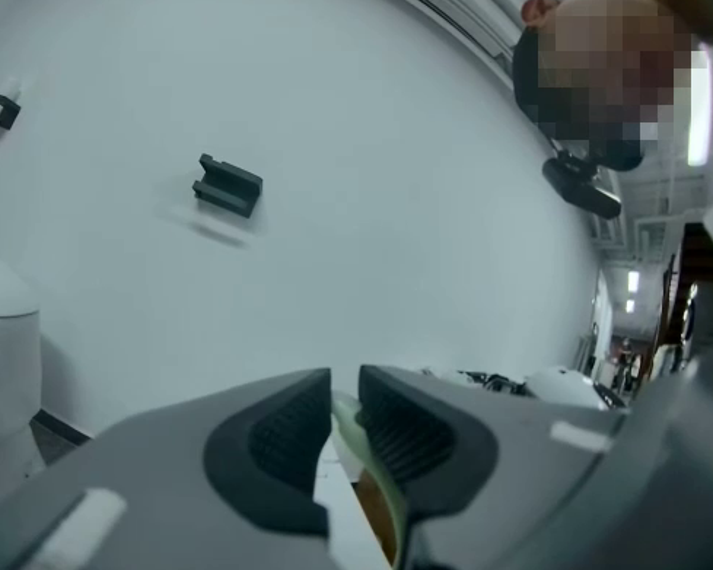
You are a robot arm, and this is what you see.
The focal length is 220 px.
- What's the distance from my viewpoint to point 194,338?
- About 21.3 inches
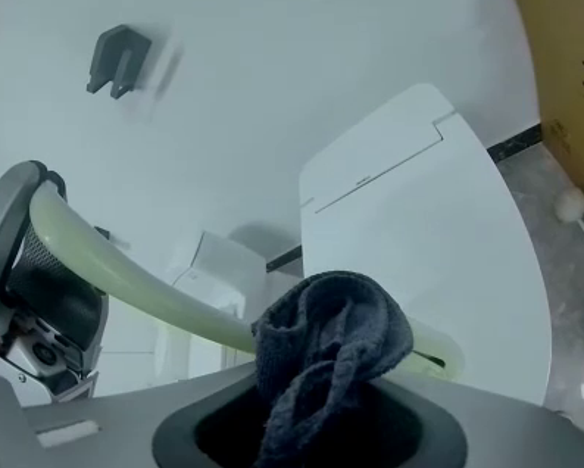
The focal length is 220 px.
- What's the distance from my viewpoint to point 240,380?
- About 2.9 inches
